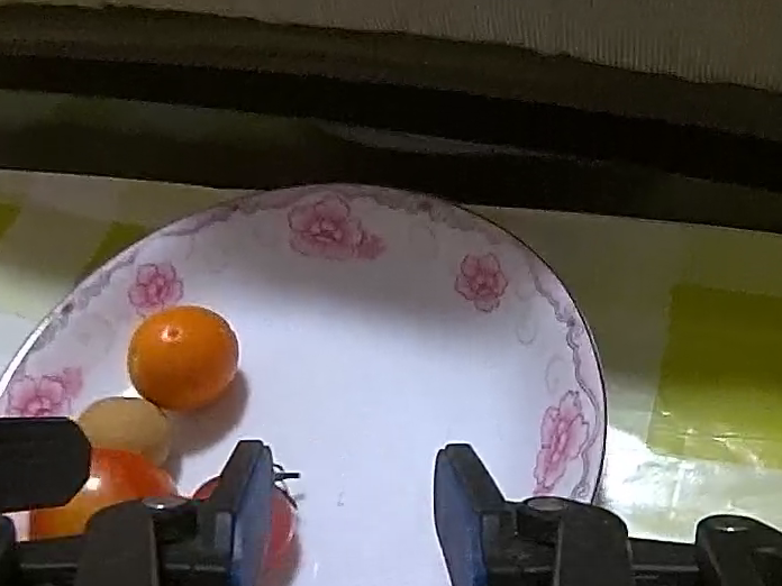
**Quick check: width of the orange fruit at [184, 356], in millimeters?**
Close to 34 millimeters.

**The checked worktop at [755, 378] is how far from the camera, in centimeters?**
Roughly 23.1 centimeters from the viewpoint.

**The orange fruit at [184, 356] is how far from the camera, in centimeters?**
About 25.1 centimeters from the camera.

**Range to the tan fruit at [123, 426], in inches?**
I'd say 9.3 inches.

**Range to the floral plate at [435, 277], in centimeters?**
I'd say 26.9 centimeters.

